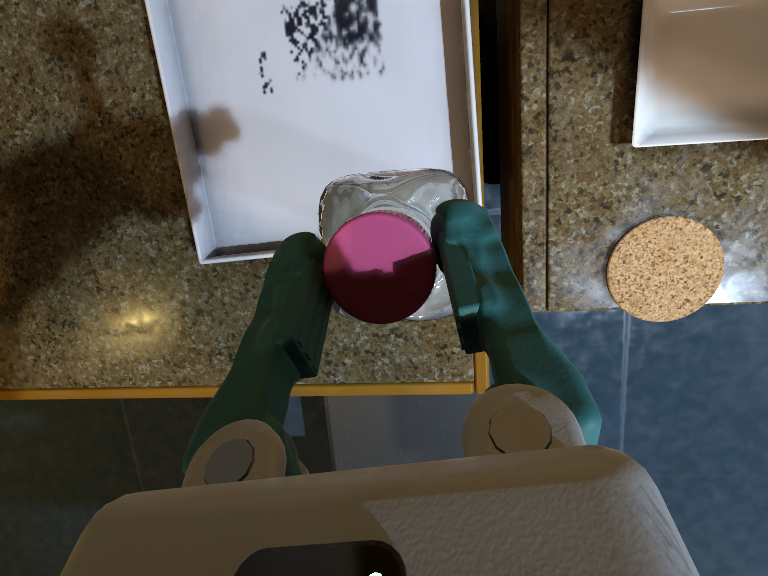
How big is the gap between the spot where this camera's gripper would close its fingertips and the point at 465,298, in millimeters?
42

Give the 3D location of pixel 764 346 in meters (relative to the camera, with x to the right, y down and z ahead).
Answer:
(1.006, 0.155, 1.064)

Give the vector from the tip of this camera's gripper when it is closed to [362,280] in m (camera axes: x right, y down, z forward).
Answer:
(-0.005, 0.010, -0.014)

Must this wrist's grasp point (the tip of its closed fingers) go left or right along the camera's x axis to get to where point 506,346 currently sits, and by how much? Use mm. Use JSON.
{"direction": "right", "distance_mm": 24}

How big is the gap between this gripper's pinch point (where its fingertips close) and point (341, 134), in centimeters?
26.5

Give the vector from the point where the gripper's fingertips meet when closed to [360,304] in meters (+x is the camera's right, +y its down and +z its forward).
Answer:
(-0.006, 0.016, -0.012)

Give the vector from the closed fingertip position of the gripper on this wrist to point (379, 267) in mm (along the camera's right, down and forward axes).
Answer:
(-1, 6, -15)

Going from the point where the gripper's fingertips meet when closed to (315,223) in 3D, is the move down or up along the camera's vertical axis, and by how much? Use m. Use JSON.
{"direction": "up", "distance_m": 0.048}

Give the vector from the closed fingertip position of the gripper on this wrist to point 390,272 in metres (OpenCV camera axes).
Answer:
(0.002, 0.008, -0.015)

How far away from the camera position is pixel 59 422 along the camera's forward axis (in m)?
1.435

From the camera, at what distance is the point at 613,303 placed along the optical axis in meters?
0.391

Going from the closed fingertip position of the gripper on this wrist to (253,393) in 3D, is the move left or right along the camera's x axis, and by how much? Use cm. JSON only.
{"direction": "left", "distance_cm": 2.7}

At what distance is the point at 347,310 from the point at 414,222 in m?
0.030

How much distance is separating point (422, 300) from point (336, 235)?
0.094 feet

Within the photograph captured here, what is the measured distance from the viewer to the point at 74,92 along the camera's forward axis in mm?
382

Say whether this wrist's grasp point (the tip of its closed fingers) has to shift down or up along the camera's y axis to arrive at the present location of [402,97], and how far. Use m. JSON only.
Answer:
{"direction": "up", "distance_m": 0.150}

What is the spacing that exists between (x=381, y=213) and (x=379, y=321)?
29 millimetres

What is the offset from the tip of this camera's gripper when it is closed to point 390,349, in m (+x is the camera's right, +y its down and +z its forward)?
(0.007, 0.072, 0.273)

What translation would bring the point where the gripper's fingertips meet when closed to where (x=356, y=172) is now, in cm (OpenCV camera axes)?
(-2.4, -9.1, 23.7)

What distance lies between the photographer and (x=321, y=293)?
112 mm
